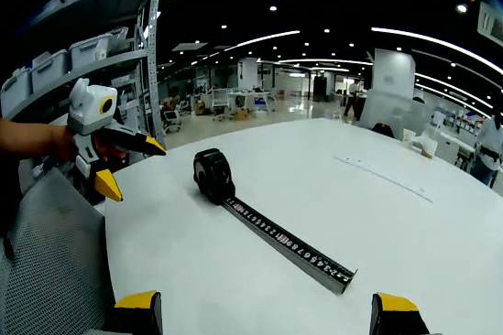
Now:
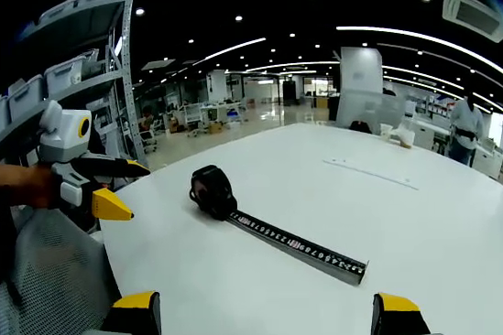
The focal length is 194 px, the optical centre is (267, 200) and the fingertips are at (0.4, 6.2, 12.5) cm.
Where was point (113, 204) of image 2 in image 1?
[108, 186]
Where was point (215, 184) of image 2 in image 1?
[214, 167]
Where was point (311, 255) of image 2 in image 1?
[297, 254]
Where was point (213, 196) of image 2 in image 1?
[210, 179]
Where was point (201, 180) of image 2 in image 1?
[201, 162]
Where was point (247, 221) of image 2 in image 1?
[241, 209]
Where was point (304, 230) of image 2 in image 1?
[298, 227]
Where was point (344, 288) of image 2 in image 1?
[325, 295]
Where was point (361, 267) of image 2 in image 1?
[348, 275]
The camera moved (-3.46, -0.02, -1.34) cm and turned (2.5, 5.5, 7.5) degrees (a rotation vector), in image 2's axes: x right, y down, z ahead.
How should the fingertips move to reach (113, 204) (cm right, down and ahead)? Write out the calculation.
Match in image 1: (108, 186)
Lens distortion: too large to triangulate
Depth ≈ 14.1 cm
Right of the camera ≈ -14.6 cm
Down from the camera ≈ 0.4 cm
From the fingertips = (right, down, depth) - fingertips = (-14.6, 0.4, 14.1) - (0.4, 6.2, 12.5) = (-15.0, -5.8, 1.6) cm
Between the fingers? no
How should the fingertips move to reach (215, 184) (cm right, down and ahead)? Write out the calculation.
Match in image 1: (214, 167)
Lens distortion: small
Without the rotation = (214, 167) rotated by (-2.5, -5.5, -7.5) degrees = (190, 183)
Shift in x = 190 - 215 = -25 px
Pixels from centre = 190 - 267 = -77 px
Depth = (focal length × move right - pixels from centre × move ahead) / shift = (194 × (-3.46) - (-77) × (-1.34)) / (-25) = (-671.24 - 103.18) / (-25) = -774.42 / (-25) = 31.0 cm
Right of the camera ≈ -8.5 cm
Down from the camera ≈ -2.7 cm
From the fingertips = (right, down, depth) - fingertips = (-8.5, -2.7, 31.0) - (0.4, 6.2, 12.5) = (-8.9, -8.9, 18.5) cm
Between the fingers? no
